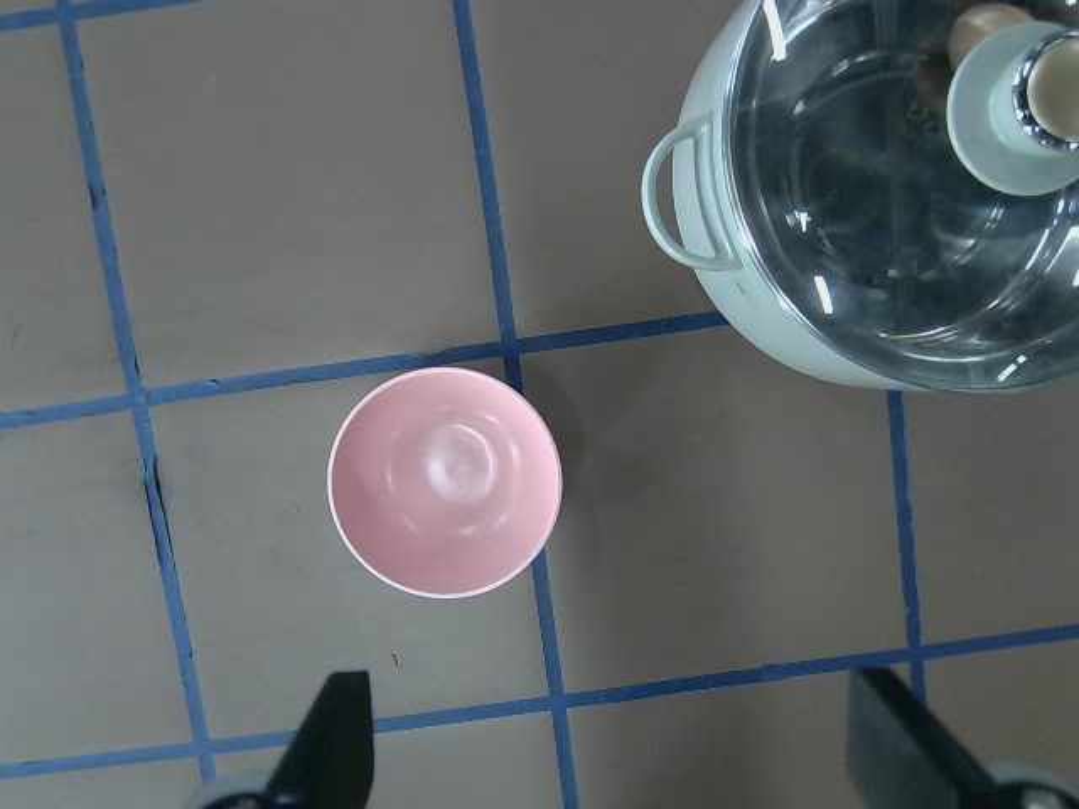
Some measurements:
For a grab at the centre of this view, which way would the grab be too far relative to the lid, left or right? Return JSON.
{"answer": "left"}

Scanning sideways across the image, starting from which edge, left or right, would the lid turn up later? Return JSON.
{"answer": "left"}

